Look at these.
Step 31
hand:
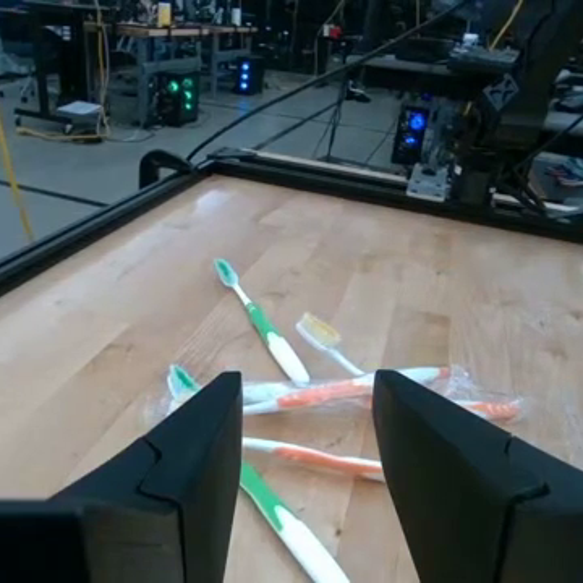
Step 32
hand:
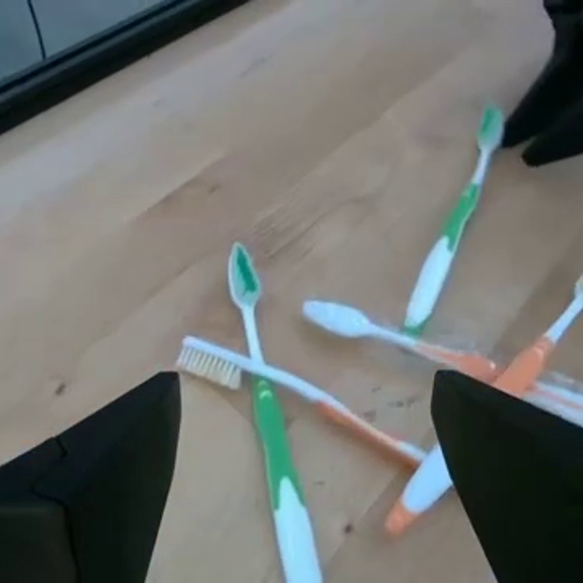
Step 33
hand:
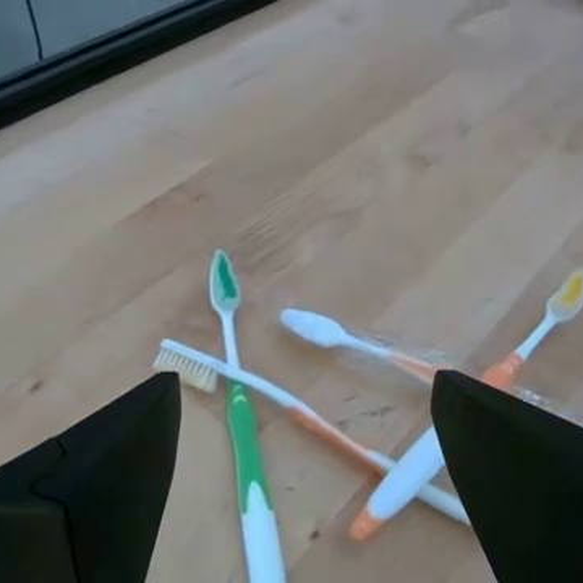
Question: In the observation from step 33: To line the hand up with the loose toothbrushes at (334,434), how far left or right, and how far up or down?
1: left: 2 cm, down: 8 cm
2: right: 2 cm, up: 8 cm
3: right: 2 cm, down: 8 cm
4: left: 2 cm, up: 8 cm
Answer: 3

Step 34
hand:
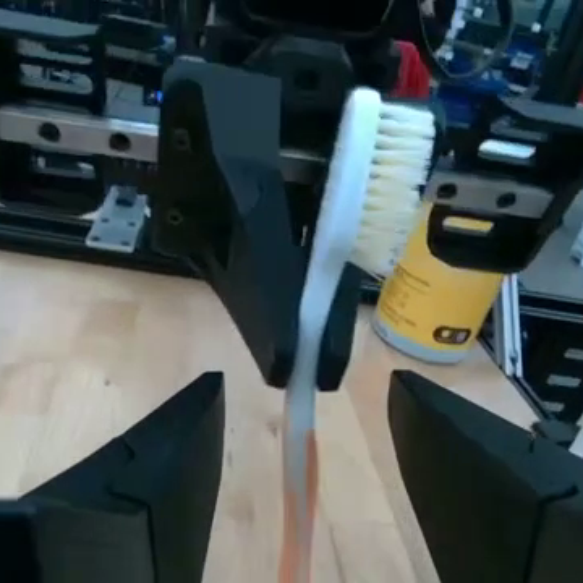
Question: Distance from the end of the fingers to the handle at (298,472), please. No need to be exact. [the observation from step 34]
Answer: 2 cm

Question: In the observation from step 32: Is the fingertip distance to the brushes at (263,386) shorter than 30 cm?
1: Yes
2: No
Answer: 1

